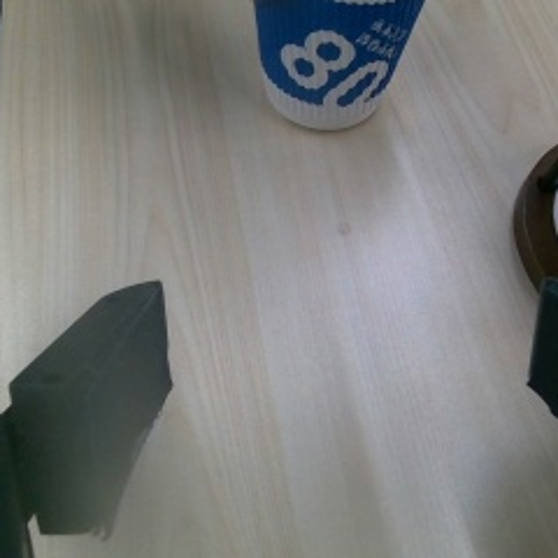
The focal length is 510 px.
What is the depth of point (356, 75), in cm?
20.3
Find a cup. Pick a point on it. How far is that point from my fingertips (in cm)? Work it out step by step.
Where the fingertips would meet: at (345, 307), depth ≈ 11.2 cm
Cup: at (333, 40), depth ≈ 18.6 cm
Forward = object depth − fingertip depth = 18.6 − 11.2 = 7.4 cm
Right of the fingertips ≈ 0.1 cm
Down from the fingertips ≈ -9.4 cm
Total distance = √(forward² + right² + down²) = √(7.4² + 0.1² + (-9.4)²) = 12.0 cm
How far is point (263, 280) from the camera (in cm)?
20.7
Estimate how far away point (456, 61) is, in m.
0.258
